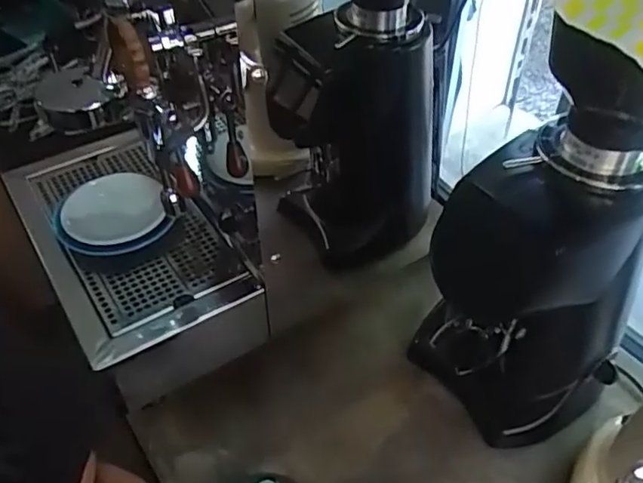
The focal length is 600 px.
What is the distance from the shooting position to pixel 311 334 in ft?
2.775

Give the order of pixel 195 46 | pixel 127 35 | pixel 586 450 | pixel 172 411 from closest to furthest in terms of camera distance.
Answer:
pixel 127 35 < pixel 195 46 < pixel 586 450 < pixel 172 411

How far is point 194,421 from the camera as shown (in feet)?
2.539

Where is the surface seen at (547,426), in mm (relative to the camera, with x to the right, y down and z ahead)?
(273, 224, 724)

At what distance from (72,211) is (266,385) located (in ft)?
1.159

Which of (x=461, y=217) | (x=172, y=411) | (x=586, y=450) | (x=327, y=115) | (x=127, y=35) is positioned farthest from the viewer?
(x=327, y=115)

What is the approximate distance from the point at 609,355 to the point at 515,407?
0.126 m

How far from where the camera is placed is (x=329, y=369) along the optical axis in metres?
0.821

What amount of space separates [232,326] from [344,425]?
19.0cm

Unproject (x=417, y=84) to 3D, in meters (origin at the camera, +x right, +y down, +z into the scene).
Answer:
(0.138, -0.224, 0.859)

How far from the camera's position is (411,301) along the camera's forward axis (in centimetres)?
87.4

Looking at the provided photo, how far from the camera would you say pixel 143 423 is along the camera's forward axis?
2.546 ft

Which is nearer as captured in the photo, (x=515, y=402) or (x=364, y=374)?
(x=515, y=402)

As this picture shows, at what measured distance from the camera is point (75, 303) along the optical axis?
72.7 cm

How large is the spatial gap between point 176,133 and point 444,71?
111.5cm

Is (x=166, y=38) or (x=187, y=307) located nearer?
(x=166, y=38)

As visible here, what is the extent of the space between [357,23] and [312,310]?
0.408 meters

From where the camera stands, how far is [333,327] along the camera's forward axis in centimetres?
85.6

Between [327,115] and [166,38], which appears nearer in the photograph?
[166,38]

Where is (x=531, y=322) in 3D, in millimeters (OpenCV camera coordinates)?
(254, 98, 724)

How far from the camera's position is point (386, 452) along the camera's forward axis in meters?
0.735

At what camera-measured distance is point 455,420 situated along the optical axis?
0.757 meters

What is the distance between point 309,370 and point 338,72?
431mm
